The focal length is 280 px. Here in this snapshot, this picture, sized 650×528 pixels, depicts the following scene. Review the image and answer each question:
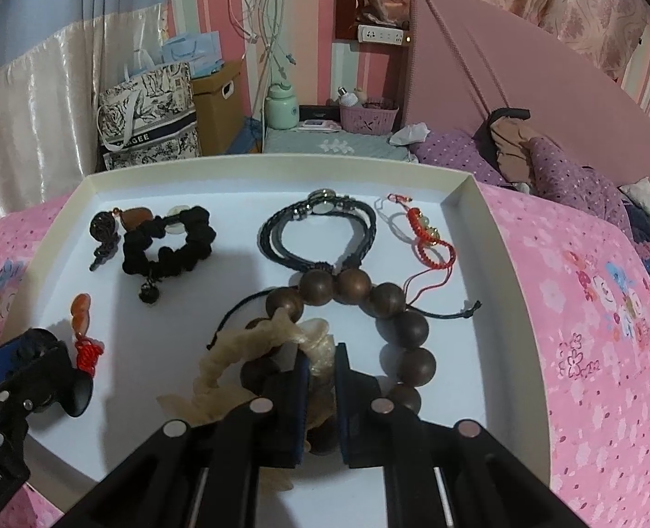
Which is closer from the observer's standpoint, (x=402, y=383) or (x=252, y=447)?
(x=252, y=447)

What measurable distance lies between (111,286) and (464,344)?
0.230m

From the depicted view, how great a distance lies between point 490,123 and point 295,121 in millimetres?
668

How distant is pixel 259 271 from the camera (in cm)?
16.6

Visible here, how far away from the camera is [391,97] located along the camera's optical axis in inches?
34.97

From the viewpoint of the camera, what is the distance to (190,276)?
0.162m

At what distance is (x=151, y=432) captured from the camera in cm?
10.6

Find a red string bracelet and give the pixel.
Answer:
(430,238)

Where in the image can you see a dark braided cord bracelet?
(319, 233)

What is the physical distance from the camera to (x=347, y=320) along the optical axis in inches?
5.89

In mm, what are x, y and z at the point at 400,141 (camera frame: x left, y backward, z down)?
(-238, -818, -389)

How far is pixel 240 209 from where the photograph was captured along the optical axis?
19.6 centimetres

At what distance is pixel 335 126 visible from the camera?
0.892 m

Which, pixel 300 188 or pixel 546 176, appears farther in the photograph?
pixel 546 176

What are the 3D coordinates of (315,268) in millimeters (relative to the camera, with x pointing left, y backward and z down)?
(5, -160, 2)

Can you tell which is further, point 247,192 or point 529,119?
point 529,119

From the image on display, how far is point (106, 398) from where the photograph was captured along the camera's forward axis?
0.112 metres

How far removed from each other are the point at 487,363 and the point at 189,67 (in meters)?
0.854

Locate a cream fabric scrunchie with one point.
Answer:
(235, 357)

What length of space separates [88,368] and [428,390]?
193mm
